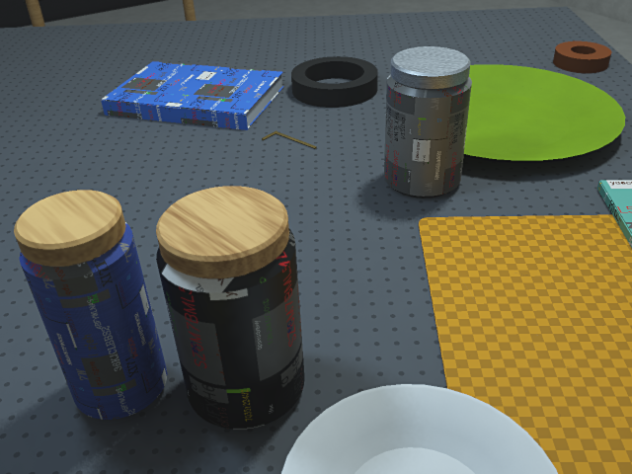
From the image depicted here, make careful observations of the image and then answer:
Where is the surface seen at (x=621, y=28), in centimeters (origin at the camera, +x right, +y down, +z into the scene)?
(147.6, -100.9, 307.7)

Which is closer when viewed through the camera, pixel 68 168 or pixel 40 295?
pixel 40 295

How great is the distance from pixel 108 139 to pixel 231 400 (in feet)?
1.494

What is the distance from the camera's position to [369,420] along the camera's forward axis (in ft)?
1.255

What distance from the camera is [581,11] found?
331.0cm

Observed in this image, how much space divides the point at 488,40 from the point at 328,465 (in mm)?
772

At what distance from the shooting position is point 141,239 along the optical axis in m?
0.570

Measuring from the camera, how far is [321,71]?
84.9cm

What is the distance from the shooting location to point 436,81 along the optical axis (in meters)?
0.537

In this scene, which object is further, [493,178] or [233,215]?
[493,178]

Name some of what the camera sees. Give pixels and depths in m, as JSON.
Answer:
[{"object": "book", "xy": [195, 95], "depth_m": 0.777}, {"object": "plate", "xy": [536, 115], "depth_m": 0.737}]

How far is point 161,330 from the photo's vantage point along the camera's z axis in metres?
0.474

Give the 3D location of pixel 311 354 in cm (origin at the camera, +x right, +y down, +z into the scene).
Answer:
(-0.3, 8.3, 44.9)

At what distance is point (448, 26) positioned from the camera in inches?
40.09

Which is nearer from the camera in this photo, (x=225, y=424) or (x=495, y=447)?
(x=495, y=447)

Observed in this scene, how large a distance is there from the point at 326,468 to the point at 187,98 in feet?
1.749

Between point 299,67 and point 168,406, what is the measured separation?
53.6 cm

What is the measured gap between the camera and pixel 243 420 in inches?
15.23
